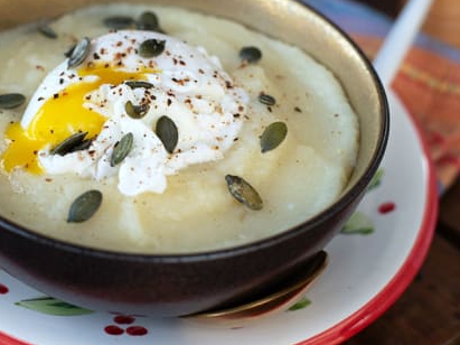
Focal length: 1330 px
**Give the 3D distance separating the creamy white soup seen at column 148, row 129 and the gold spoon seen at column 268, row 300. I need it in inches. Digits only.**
3

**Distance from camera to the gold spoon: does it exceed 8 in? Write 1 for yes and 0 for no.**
1

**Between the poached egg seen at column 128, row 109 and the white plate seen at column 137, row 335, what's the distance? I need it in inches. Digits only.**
3

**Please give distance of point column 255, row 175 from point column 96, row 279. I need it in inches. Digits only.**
3

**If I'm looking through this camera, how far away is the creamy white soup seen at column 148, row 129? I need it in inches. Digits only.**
17

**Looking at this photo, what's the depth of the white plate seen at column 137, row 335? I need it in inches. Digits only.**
17

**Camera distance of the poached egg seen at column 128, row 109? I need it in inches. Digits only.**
17

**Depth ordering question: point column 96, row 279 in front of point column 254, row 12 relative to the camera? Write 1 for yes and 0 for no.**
1

